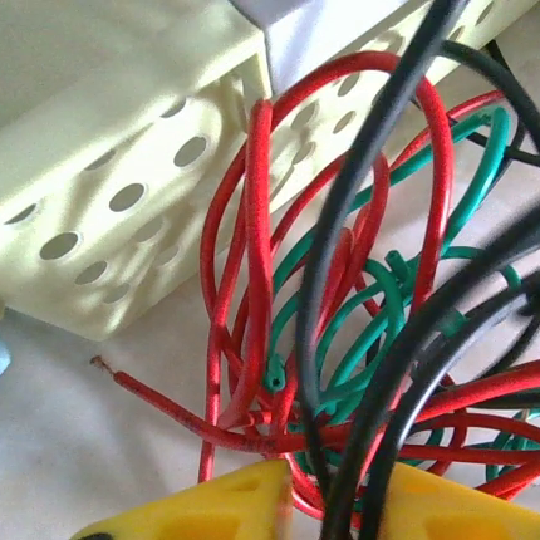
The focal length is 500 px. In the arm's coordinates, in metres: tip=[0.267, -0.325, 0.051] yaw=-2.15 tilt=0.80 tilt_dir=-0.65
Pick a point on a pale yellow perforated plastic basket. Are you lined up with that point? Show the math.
Pale yellow perforated plastic basket: pixel (72, 207)
Going straight down, the gripper lands at: (331, 485)
Error right in the image: about -0.045 m
Error up in the image: about 0.043 m
Image right, in the arm's axes = (cos(yaw), sin(yaw)) = (cos(-2.15), sin(-2.15)) = (-0.547, -0.837)
Image up, in the arm's axes = (-sin(yaw), cos(yaw)) = (0.837, -0.547)
Move = error right * image right + error up * image up = -0.045 * (-0.547, -0.837) + 0.043 * (0.837, -0.547) = (0.061, 0.014) m
Goal = tip + move = (0.267, -0.325) + (0.061, 0.014) = (0.328, -0.311) m
Length of the move = sqrt(0.061^2 + 0.014^2) = 0.063 m
Lined up (within 0.02 m)? 0.063 >= 0.02, so no
